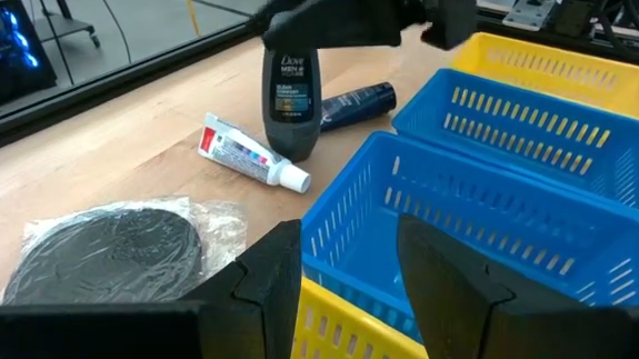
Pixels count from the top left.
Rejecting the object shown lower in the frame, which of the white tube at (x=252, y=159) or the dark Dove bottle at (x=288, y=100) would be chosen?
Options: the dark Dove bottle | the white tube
the dark Dove bottle
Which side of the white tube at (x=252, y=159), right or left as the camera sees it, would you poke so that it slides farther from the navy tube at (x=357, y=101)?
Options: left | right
right
